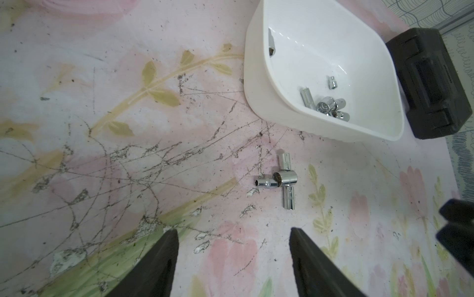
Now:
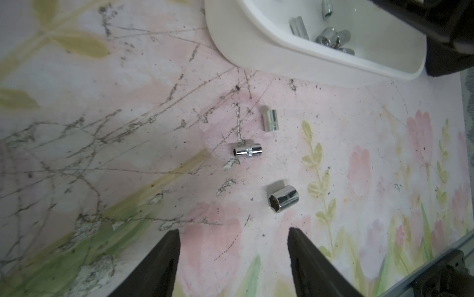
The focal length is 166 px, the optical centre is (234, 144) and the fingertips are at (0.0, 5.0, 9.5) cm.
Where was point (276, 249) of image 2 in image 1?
[285, 276]
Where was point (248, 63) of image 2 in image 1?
[269, 117]
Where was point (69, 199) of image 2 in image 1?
[139, 202]
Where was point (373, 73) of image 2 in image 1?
[362, 135]
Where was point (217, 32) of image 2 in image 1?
[250, 95]
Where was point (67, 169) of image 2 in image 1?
[141, 180]
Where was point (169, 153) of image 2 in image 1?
[209, 178]
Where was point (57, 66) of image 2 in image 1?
[148, 110]
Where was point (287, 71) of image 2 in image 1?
[297, 125]
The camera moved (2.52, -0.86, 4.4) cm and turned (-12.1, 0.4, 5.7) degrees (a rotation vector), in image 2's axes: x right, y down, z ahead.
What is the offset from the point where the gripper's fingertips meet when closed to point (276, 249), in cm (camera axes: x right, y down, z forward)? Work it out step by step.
Same point in image 1: (285, 276)
Lens distortion: small, but non-square pixels can throw off triangulation
Depth ≈ 16.6 cm
Right of the camera ≈ 4.2 cm
Down from the camera ≈ 9.8 cm
Offset = (right, down, depth) - fingertips = (4.2, 9.8, 16.6) - (0.0, 5.0, 9.5) = (4.2, 4.8, 7.1) cm
Between the fingers? no
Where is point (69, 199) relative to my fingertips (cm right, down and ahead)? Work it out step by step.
Same point in image 1: (139, 202)
Lens distortion: small
Corrected for the turn = (139, 202) rotated by (12.1, -0.4, -5.7) degrees = (147, 174)
Parallax in x = 147 - 69 = 78 px
Pixels from centre = 147 - 234 = -87 px
Depth = (focal length · move right - pixels from centre · move ahead) / parallax = (166 · 2.52 - (-87) · 4.4) / 78 = (418.32 - (-382.8)) / 78 = 801.12 / 78 = 10.3 cm
Right of the camera ≈ -10.3 cm
Down from the camera ≈ 3.2 cm
Offset = (right, down, depth) - fingertips = (-10.3, 3.2, 10.3) - (0.0, 5.0, 9.5) = (-10.3, -1.8, 0.8) cm
Between the fingers? no
